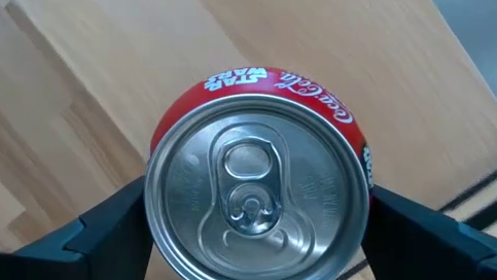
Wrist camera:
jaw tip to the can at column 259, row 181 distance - 28 mm.
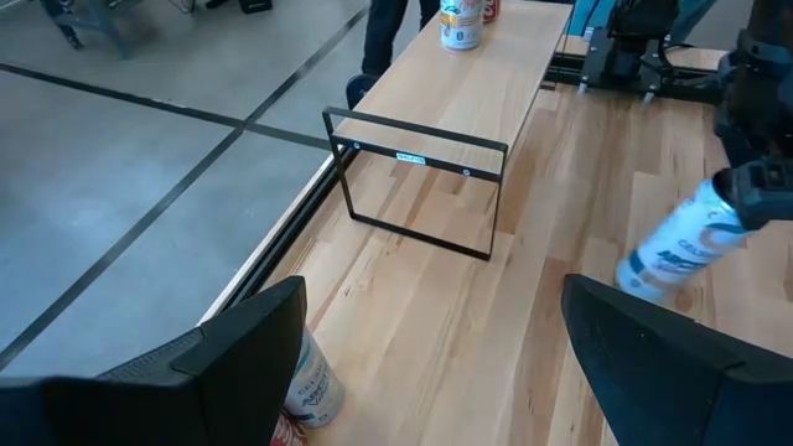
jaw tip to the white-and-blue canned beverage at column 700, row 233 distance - 343 mm.
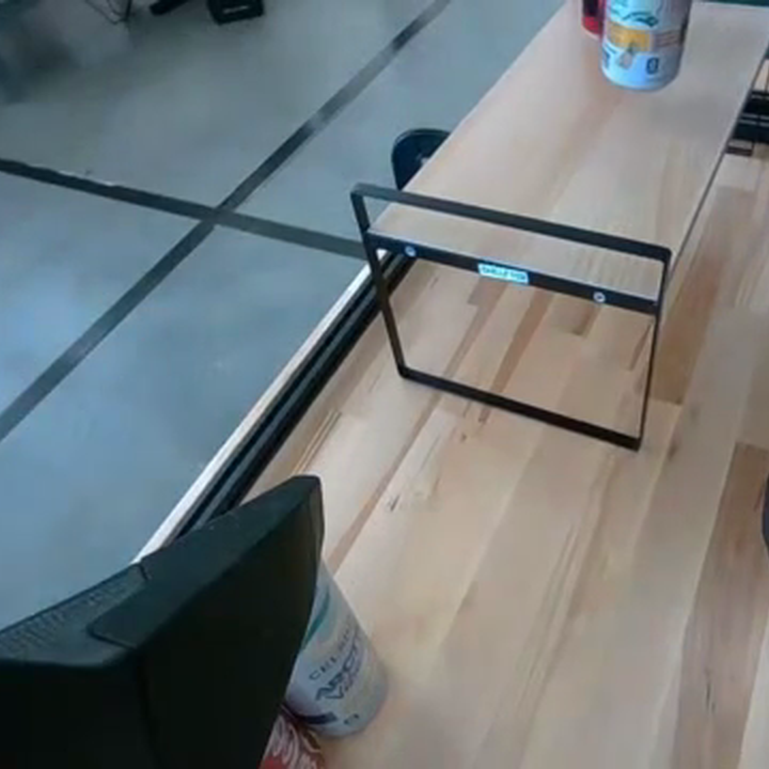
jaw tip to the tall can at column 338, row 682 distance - 285 mm.
